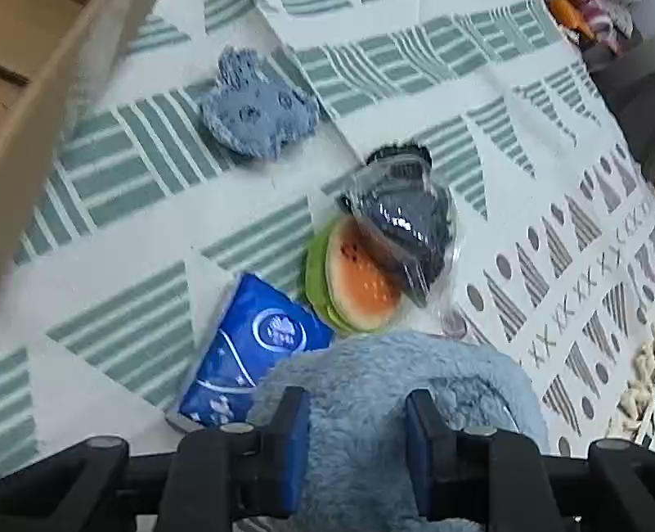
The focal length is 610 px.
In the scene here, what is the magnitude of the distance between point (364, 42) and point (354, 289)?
204 millimetres

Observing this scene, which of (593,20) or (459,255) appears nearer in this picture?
(459,255)

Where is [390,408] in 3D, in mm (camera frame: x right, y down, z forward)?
(15, 34, 142)

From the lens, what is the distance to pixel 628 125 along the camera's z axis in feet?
3.183

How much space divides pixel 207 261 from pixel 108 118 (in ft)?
0.271

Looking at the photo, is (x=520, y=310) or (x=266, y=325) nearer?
(x=266, y=325)

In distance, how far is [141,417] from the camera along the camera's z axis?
223mm

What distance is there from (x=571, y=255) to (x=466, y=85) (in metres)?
0.153

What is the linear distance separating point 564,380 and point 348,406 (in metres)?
0.293

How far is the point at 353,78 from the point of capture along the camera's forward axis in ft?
1.217

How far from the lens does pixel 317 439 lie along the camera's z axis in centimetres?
13.9

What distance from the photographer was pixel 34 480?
0.083 m

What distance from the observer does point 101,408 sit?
216mm

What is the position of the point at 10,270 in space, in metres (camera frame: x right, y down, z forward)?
(-0.123, 0.002, 0.214)

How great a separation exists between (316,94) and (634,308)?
327 mm

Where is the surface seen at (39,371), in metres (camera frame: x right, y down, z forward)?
(-0.107, 0.039, 0.206)

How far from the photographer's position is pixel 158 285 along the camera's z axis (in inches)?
9.85

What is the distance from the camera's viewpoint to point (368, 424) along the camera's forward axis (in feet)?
0.458

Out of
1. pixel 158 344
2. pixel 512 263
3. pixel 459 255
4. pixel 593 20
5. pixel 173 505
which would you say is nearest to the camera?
pixel 173 505

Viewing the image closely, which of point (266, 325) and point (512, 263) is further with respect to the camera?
point (512, 263)

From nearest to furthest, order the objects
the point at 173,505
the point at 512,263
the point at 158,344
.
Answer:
the point at 173,505 < the point at 158,344 < the point at 512,263

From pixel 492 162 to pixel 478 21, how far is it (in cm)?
16.6

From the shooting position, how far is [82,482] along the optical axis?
8.2 centimetres
